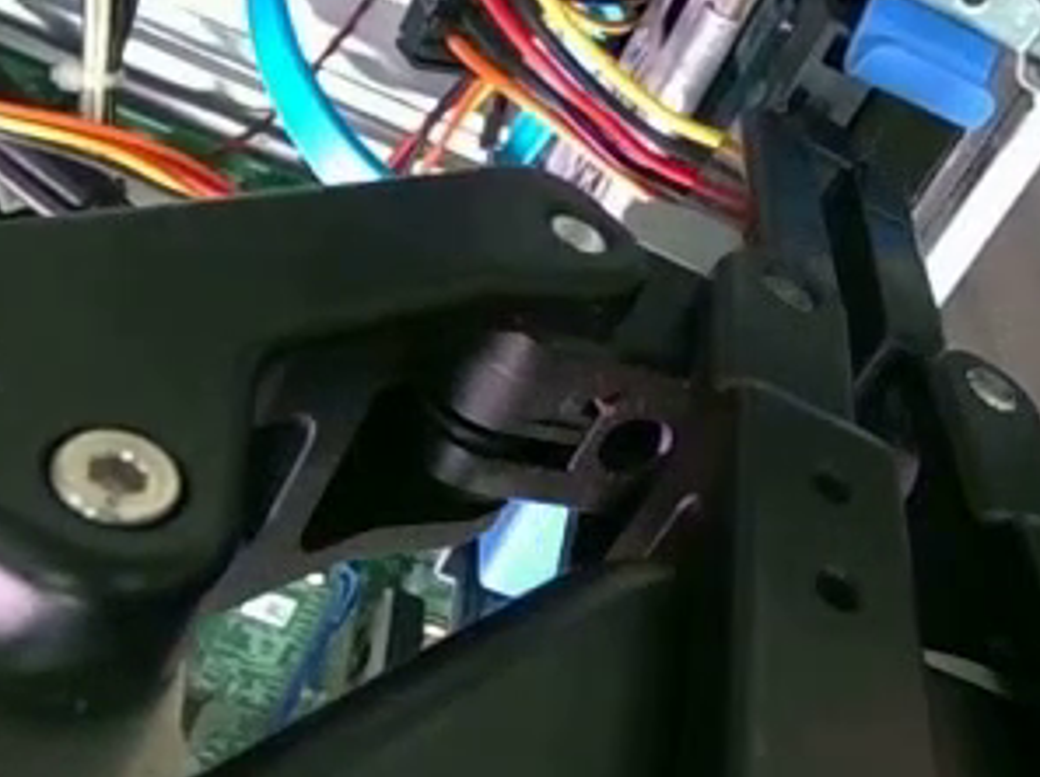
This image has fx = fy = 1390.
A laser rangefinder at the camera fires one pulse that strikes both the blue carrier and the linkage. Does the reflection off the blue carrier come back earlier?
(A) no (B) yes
(A)

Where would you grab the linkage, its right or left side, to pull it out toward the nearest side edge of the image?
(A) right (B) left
(A)

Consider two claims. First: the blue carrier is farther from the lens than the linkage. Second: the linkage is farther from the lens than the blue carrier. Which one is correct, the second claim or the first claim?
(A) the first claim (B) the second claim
(A)

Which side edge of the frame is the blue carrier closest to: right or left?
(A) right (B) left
(A)

